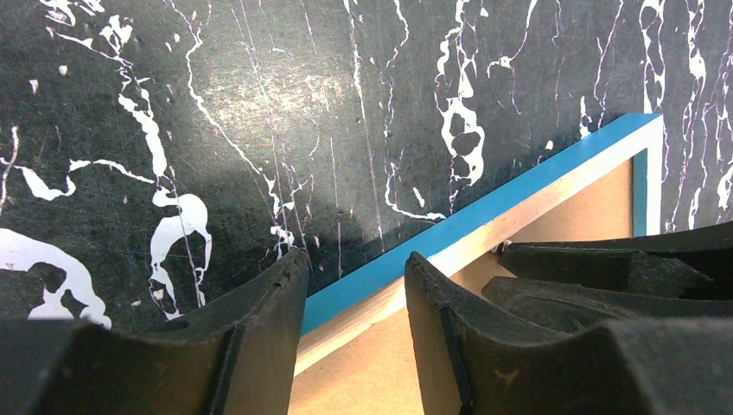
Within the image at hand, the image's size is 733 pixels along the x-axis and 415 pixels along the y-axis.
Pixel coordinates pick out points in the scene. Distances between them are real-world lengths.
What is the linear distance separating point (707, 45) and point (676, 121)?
0.179 ft

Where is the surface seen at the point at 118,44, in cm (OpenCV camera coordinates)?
(-7.0, -4.8, 10.7)

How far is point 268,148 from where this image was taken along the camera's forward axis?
0.134 metres

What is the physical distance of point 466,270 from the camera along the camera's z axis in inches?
7.24

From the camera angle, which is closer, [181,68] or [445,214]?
[181,68]

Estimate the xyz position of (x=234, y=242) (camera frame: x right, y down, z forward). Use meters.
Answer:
(-0.046, 0.011, 0.137)

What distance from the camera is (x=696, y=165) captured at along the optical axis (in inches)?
11.64

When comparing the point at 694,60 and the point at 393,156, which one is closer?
the point at 393,156

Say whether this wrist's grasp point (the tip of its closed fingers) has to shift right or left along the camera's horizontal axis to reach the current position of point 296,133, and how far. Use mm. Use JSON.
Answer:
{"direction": "left", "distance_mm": 21}

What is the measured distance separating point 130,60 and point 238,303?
0.262 ft

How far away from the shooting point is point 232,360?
0.064 metres

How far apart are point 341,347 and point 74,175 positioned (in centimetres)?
11.4

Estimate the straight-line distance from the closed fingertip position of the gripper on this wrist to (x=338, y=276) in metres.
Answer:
0.017

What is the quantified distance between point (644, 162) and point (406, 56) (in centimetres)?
17.0

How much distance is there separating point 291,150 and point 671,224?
0.323 m

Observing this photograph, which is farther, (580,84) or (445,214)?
(580,84)

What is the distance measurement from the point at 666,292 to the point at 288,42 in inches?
6.94

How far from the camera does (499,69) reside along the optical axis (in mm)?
176

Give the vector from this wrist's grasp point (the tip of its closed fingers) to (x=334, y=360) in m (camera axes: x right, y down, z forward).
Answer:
(-0.009, 0.046, 0.009)

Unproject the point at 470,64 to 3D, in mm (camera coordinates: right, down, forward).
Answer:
(50, -66, 168)

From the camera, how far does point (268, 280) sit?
0.348 ft

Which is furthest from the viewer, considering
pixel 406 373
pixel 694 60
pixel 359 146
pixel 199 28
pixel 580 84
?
pixel 694 60

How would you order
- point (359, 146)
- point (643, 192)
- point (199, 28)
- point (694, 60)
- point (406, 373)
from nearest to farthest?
point (199, 28) < point (359, 146) < point (406, 373) < point (643, 192) < point (694, 60)

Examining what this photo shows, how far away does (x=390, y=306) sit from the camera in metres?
0.154

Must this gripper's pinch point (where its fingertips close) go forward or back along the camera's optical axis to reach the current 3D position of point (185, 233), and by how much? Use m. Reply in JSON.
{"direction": "back", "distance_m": 0.021}

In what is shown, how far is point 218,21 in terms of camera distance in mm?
117

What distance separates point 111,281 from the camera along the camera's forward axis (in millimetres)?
120
